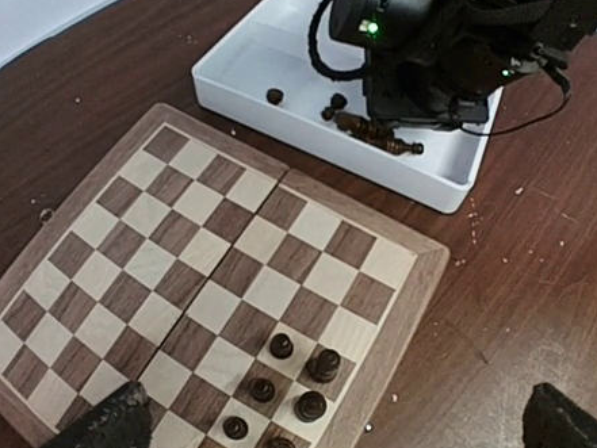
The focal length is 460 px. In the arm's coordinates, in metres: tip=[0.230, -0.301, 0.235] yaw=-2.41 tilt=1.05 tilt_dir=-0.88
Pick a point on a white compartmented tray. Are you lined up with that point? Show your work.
White compartmented tray: at (260, 56)
Going straight down, the gripper lands at: (313, 446)
Gap right in the image ≈ -0.070 m
Gap up in the image ≈ 0.368 m
Image right, in the arm's axes = (cos(yaw), sin(yaw)) = (cos(-2.41), sin(-2.41)) = (-0.744, -0.668)
Image up, in the arm's axes = (-sin(yaw), cos(yaw)) = (0.668, -0.744)
Move = gap right · image right + gap up · image up = -0.070 · (-0.744, -0.668) + 0.368 · (0.668, -0.744) = (0.298, -0.227) m
New position = tip + move = (0.230, -0.301) + (0.298, -0.227) = (0.528, -0.528) m
Length of the move = √(0.298² + (-0.227)²) = 0.375 m
Lined up (within 0.02 m)? 0.375 ≥ 0.02, so no
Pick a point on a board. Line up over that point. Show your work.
Board: at (194, 249)
Going straight down, the gripper lands at: (313, 446)
Gap right in the image ≈ -0.092 m
Gap up in the image ≈ 0.132 m
Image right, in the arm's axes = (cos(yaw), sin(yaw)) = (cos(-2.41), sin(-2.41)) = (-0.744, -0.668)
Image up, in the arm's axes = (-sin(yaw), cos(yaw)) = (0.668, -0.744)
Move = gap right · image right + gap up · image up = -0.092 · (-0.744, -0.668) + 0.132 · (0.668, -0.744) = (0.157, -0.037) m
New position = tip + move = (0.230, -0.301) + (0.157, -0.037) = (0.387, -0.338) m
Length of the move = √(0.157² + (-0.037)²) = 0.161 m
Lined up to begin with (within 0.02 m)? 0.161 ≥ 0.02, so no
